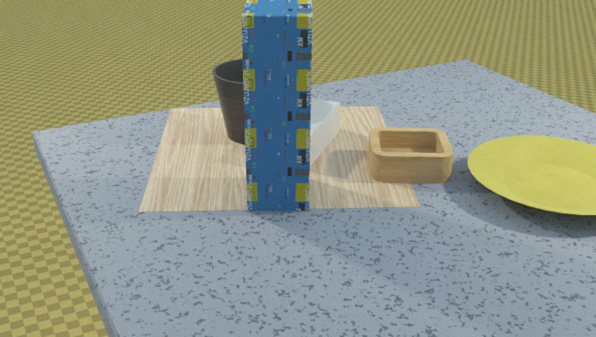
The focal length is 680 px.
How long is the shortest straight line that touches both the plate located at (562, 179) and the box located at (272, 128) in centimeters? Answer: 16
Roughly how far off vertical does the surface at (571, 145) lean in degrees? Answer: 65
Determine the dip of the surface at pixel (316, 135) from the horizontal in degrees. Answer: 89
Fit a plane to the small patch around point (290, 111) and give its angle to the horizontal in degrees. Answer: 90
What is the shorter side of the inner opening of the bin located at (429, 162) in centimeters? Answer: 5
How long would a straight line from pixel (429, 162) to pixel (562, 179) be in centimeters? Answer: 14
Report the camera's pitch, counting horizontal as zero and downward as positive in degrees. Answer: 26
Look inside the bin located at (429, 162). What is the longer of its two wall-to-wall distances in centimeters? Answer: 6
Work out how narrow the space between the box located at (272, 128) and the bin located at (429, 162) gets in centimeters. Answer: 6
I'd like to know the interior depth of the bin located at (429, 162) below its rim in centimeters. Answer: 2
